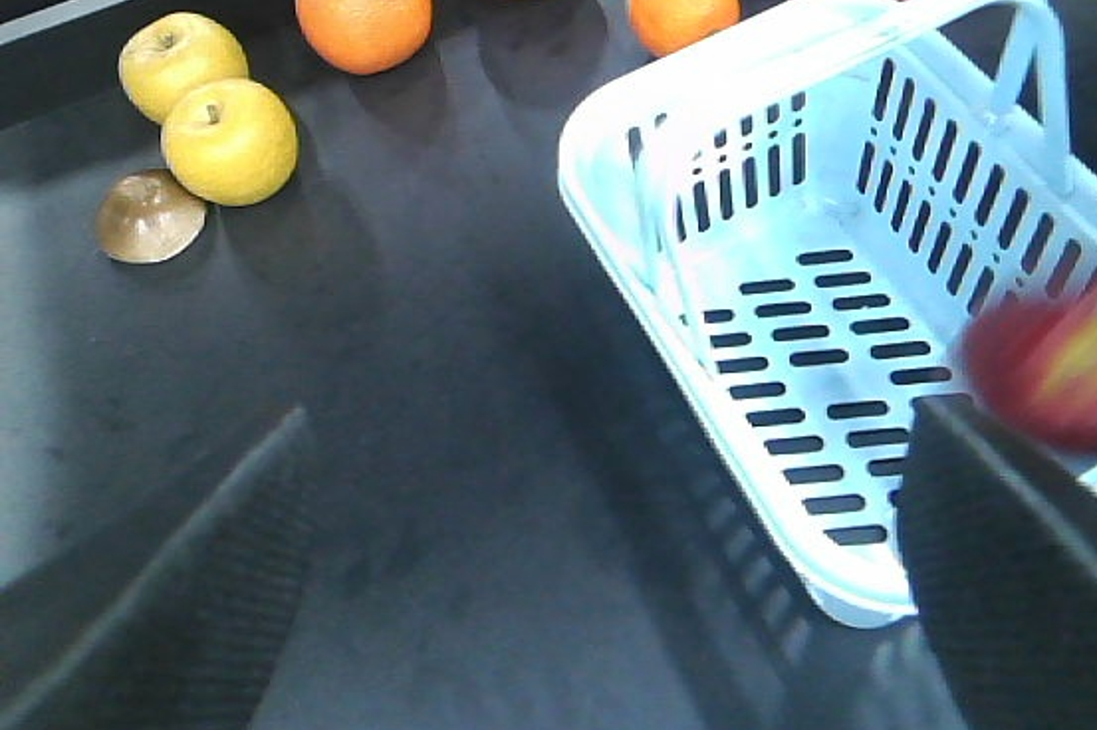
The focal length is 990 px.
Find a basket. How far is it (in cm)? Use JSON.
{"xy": [808, 189], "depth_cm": 60.0}
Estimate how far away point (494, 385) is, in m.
0.566
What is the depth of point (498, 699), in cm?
47.0
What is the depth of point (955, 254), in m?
0.523
